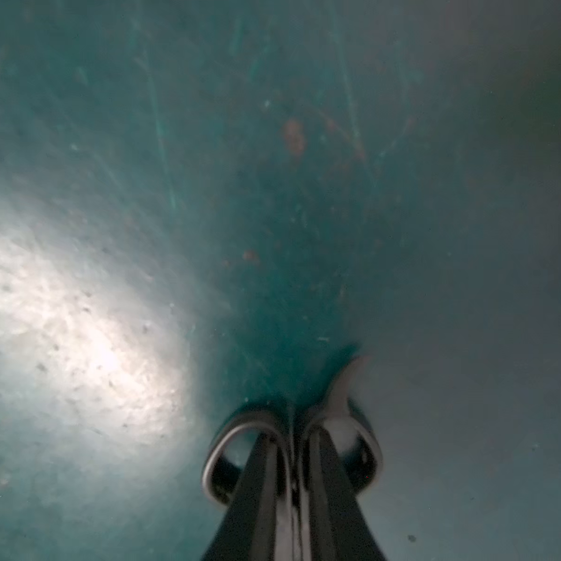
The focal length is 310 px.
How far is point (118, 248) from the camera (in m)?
0.079
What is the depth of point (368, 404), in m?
0.097
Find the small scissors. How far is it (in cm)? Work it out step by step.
Position in the image: (294, 517)
Edge pixels: (206, 461), (382, 458)
Span in pixels = sqrt((382 - 206)^2 + (461 - 458)^2) = 176 px
Physical span ≈ 5.2 cm
Depth = focal length * physical span / span in pixels = 310 * 5.2 / 176 = 9.2 cm
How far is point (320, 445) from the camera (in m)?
0.084
